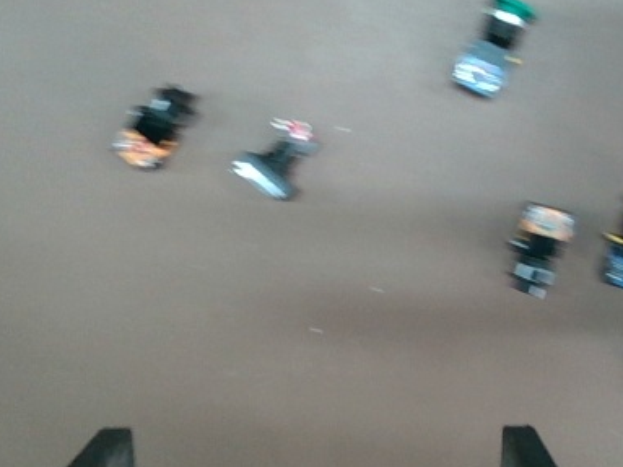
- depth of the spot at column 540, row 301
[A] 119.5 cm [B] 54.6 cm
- [B]
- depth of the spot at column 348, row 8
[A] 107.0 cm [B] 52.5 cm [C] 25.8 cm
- [B]
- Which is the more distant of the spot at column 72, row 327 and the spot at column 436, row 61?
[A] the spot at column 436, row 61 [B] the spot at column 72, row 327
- [B]
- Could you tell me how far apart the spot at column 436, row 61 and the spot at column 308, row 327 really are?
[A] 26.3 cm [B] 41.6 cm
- [A]
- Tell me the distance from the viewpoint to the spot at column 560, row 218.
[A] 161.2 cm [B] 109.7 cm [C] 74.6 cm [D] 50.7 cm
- [D]
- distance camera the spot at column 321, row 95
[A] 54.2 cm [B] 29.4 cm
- [A]
